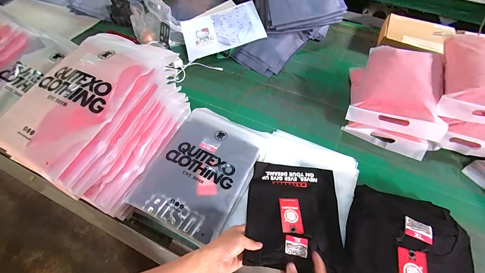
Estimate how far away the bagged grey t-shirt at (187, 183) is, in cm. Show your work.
Opposite edges: (226, 119), (169, 228)
Physical span ≈ 32.3 cm
Span in the image = sqrt((226 - 169)^2 + (228 - 119)^2) = 123 px
Focal length ≈ 220 px
Distance from the camera = focal length * physical span / span in the image = 220 * 32.3 / 123 = 57.8 cm
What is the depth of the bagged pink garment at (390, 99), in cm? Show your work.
Opposite edges: (350, 93), (443, 93)
Physical span ≈ 28.5 cm
Span in the image = 443 - 350 = 93 px
Distance from the camera = focal length * physical span / span in the image = 220 * 28.5 / 93 = 67.4 cm
